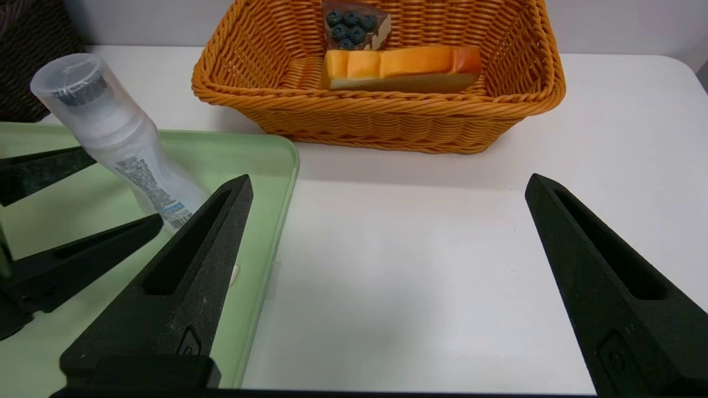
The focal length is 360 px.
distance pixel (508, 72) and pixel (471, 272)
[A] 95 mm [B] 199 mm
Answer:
B
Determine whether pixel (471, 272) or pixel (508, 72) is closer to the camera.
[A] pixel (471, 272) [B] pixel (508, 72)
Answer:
A
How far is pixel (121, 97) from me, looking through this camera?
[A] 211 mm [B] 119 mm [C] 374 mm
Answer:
A
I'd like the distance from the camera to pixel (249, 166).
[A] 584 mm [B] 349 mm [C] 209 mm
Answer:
B
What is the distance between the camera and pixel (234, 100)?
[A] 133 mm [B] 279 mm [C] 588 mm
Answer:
B
